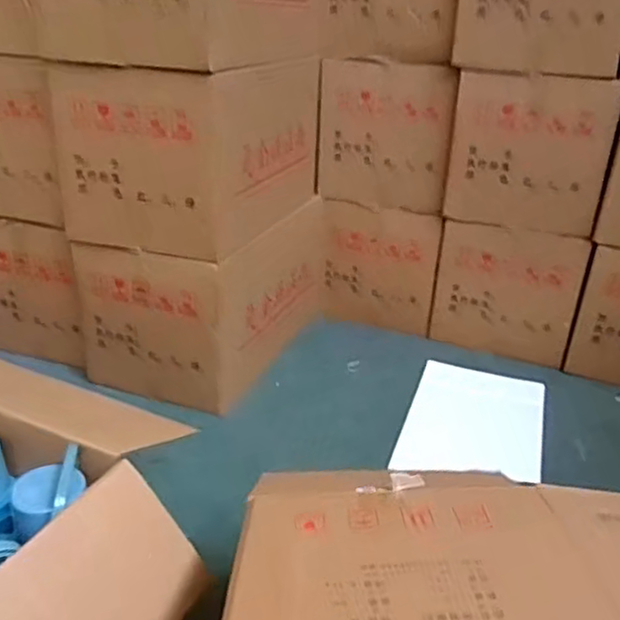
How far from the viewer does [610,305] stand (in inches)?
67.92

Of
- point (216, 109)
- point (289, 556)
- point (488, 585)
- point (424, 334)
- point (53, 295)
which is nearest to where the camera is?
point (488, 585)

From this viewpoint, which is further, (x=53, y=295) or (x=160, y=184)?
(x=53, y=295)

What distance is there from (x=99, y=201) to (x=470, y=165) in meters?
0.952

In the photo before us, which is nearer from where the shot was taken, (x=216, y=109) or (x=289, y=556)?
(x=289, y=556)

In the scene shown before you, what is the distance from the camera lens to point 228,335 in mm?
1549

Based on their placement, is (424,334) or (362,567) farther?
(424,334)

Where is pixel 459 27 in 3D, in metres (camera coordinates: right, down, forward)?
(0.366, -0.692, 1.585)

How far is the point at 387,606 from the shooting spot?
56.6cm

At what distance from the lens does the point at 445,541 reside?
2.157ft

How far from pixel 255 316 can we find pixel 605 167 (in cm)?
94.0

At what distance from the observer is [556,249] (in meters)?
1.733

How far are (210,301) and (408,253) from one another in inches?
27.55

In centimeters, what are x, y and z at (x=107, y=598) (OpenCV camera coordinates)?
(-23.3, 33.2, 74.4)

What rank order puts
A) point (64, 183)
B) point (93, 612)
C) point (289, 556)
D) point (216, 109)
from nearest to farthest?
point (289, 556) → point (93, 612) → point (216, 109) → point (64, 183)

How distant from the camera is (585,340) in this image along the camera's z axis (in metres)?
1.787

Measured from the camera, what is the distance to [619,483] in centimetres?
146.4

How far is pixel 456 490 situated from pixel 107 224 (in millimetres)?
1051

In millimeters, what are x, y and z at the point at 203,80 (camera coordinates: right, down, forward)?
(-211, -454, 1280)

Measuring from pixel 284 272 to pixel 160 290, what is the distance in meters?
0.406

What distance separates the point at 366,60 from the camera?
1757mm

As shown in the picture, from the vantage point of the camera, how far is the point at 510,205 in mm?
1732

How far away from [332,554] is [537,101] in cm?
132.2
